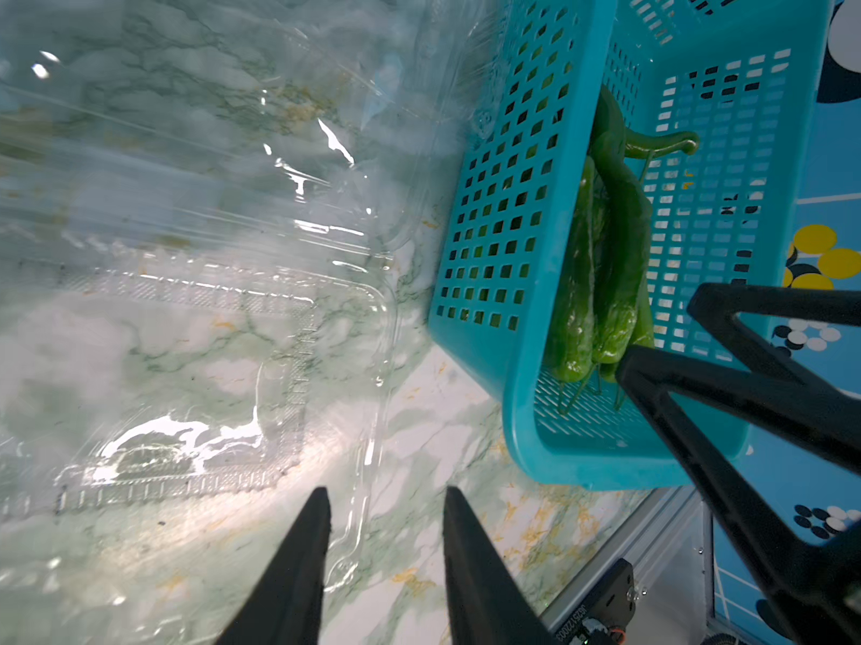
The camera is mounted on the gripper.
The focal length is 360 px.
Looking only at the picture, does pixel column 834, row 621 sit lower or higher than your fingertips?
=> lower
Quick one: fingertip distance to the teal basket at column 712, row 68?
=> about 43.3 cm
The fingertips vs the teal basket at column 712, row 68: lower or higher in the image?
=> lower
